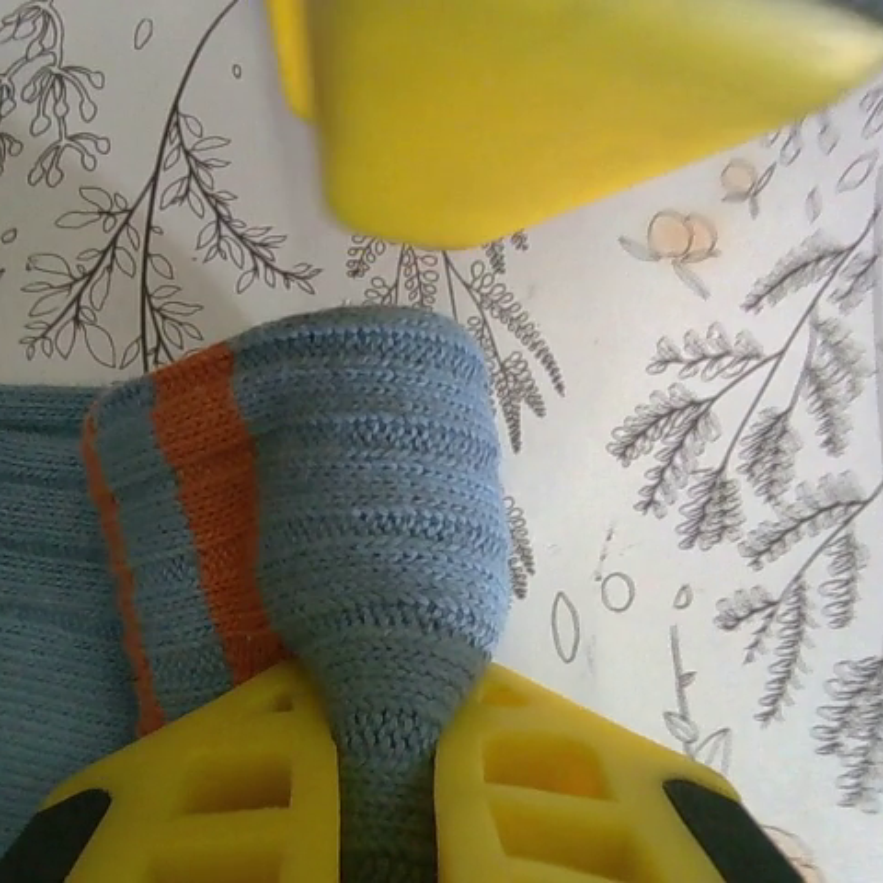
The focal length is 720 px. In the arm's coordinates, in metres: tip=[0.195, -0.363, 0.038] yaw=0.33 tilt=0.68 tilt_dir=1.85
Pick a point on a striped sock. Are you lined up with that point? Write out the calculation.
Striped sock: at (330, 479)
Where the gripper would land, going straight down: (386, 704)
Error right in the picture ≈ -0.007 m
Error up in the picture ≈ 0.027 m
Picture right, in the arm's axes = (cos(yaw), sin(yaw)) = (cos(0.33), sin(0.33)) = (0.946, 0.324)
Picture up, in the arm's axes = (-sin(yaw), cos(yaw)) = (-0.324, 0.946)
Move = error right * picture right + error up * picture up = -0.007 * (0.946, 0.324) + 0.027 * (-0.324, 0.946) = (-0.015, 0.023) m
Target = tip + move = (0.195, -0.363) + (-0.015, 0.023) = (0.180, -0.340) m
Length of the move = sqrt((-0.015)^2 + 0.023^2) = 0.027 m
Lined up (within 0.02 m)? 0.027 >= 0.02, so no
